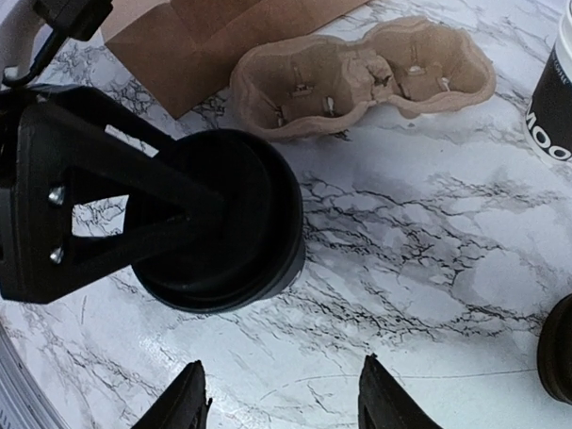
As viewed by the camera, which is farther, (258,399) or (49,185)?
(258,399)

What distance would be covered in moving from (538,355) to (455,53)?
0.255m

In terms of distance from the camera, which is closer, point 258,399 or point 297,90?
point 258,399

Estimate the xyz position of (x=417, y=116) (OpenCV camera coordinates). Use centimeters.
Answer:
(11.3, -8.3, 25.5)

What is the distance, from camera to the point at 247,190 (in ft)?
0.447

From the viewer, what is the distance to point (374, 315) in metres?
0.216

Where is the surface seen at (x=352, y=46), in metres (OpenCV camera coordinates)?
(0.057, -0.140, 0.244)

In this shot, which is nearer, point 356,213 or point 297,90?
point 356,213

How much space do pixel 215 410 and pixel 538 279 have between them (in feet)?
0.880

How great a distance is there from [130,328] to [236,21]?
0.289 m

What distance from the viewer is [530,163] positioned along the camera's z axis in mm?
222

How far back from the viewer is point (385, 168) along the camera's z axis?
248 millimetres

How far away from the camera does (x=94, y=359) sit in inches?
9.76

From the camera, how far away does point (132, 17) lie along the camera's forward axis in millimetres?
200

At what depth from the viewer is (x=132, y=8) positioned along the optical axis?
0.677ft

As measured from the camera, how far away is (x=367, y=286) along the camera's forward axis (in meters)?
0.224

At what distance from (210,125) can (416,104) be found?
0.186 metres

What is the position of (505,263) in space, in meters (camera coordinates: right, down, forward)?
(0.165, 0.037, 0.205)

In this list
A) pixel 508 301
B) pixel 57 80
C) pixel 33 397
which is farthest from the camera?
pixel 57 80

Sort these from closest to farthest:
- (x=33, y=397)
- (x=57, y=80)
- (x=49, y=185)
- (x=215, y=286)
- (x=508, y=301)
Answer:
1. (x=49, y=185)
2. (x=215, y=286)
3. (x=508, y=301)
4. (x=33, y=397)
5. (x=57, y=80)

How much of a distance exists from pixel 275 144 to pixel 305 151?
0.090 ft

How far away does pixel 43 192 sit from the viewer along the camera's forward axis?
0.253ft

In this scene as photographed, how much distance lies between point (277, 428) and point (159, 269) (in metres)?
0.157
